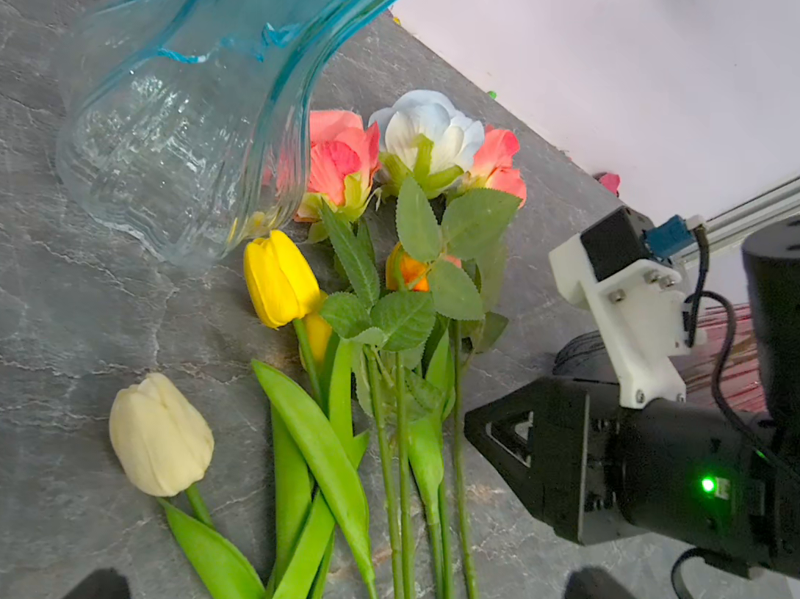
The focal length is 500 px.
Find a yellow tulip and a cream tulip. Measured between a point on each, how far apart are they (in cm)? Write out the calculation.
Yellow tulip: at (282, 282), depth: about 23.9 cm
Cream tulip: at (159, 432), depth: about 18.7 cm
Gap across the image: about 6.9 cm
Depth gap = 23.9 - 18.7 = 5.2 cm
Straight-line distance = sqrt(gap across the image^2 + depth gap^2) = sqrt(6.9^2 + 5.2^2) = 8.6 cm
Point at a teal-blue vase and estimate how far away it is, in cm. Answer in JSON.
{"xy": [189, 68], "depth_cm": 17.3}
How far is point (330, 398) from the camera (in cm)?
23.8
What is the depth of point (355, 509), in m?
0.236
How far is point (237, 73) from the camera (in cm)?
17.3
